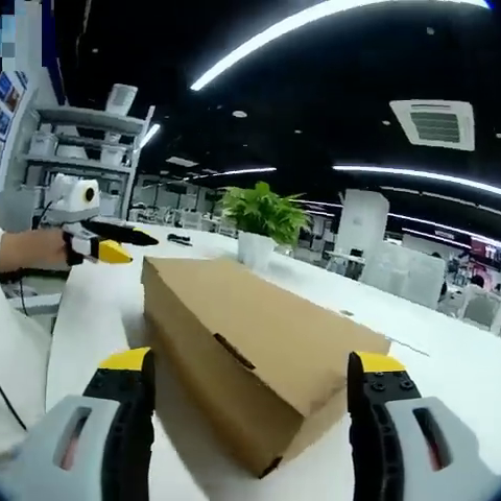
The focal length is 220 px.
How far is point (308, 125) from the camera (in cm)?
280.6
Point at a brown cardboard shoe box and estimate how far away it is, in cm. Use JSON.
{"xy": [258, 354], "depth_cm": 12.6}
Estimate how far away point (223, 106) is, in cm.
283.1
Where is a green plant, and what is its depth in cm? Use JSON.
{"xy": [258, 211], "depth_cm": 79.7}
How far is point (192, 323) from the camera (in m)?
0.17
